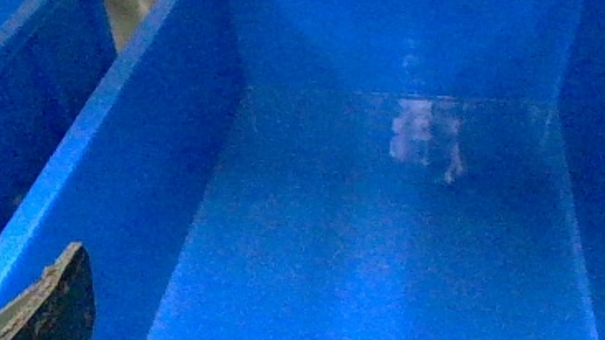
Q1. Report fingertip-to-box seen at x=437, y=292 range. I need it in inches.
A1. 16.5 inches

